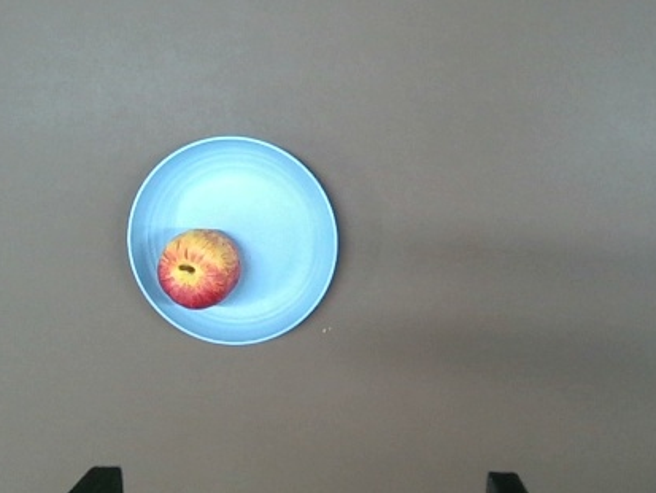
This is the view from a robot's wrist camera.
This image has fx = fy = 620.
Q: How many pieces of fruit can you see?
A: Just one
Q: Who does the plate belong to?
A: I can't tell from the photo who owns the plate.
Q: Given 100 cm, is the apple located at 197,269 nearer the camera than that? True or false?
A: true
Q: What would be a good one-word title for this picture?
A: Snack
